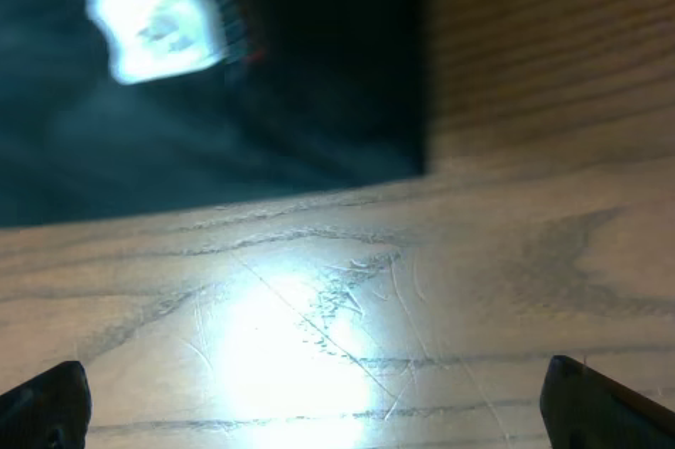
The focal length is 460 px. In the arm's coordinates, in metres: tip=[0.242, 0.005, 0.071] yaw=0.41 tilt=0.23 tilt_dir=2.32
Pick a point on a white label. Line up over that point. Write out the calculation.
White label: at (152, 10)
Spot straight below the gripper: (329, 271)
Error right in the image ≈ -0.064 m
Error up in the image ≈ 0.094 m
Image right, in the arm's axes = (cos(yaw), sin(yaw)) = (cos(0.41), sin(0.41)) = (0.917, 0.399)
Image up, in the arm's axes = (-sin(yaw), cos(yaw)) = (-0.399, 0.917)
Move = error right × image right + error up × image up = -0.064 × (0.917, 0.399) + 0.094 × (-0.399, 0.917) = (-0.096, 0.061) m
Target = tip + move = (0.242, 0.005) + (-0.096, 0.061) = (0.146, 0.066) m
Length of the move = √((-0.096)² + 0.061²) = 0.114 m
Lined up before the move (within 0.02 m)? 0.114 ≥ 0.02, so no
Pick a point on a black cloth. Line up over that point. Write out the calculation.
Black cloth: at (10, 139)
Spot straight below the gripper: (329, 271)
Error right in the image ≈ -0.124 m
Error up in the image ≈ 0.048 m
Image right, in the arm's axes = (cos(yaw), sin(yaw)) = (cos(0.41), sin(0.41)) = (0.917, 0.399)
Image up, in the arm's axes = (-sin(yaw), cos(yaw)) = (-0.399, 0.917)
Move = error right × image right + error up × image up = -0.124 × (0.917, 0.399) + 0.048 × (-0.399, 0.917) = (-0.133, -0.005) m
Target = tip + move = (0.242, 0.005) + (-0.133, -0.005) = (0.109, 0.000) m
Length of the move = √((-0.133)² + (-0.005)²) = 0.133 m
Lined up before the move (within 0.02 m)? 0.133 ≥ 0.02, so no
